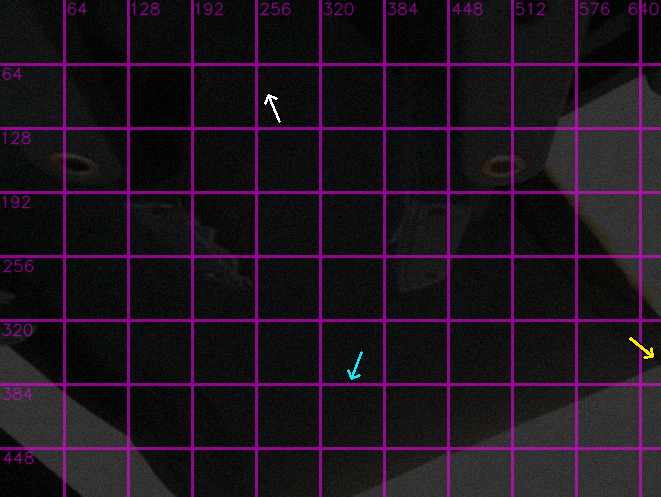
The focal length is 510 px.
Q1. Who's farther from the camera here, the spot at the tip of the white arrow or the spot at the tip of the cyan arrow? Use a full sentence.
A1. Between the spot at the tip of the white arrow and the spot at the tip of the cyan arrow, the greater distance from the camera belongs to the spot at the tip of the cyan arrow.

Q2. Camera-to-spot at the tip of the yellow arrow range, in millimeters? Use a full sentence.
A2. The camera's distance to the spot at the tip of the yellow arrow comes out to 190 mm.

